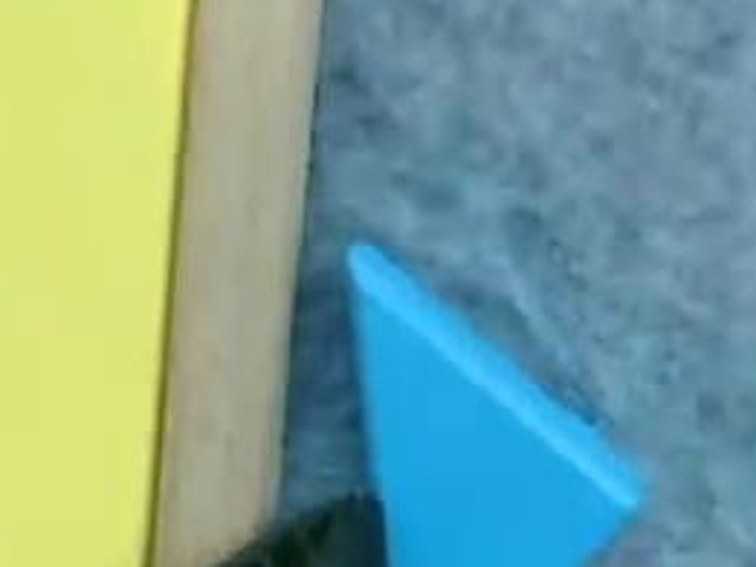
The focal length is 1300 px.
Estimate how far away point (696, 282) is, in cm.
12.1
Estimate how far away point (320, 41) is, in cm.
12.1
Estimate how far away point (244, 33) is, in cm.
11.2
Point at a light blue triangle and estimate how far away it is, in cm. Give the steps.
Position in the image: (502, 493)
Endpoints: (381, 498), (625, 465)
Apparent span = sqrt((625 - 381)**2 + (498 - 465)**2) = 246 px
True span ~ 2.2 cm
Depth = focal length * true span / apparent span = 1300 * 2.2 / 246 = 11.6 cm
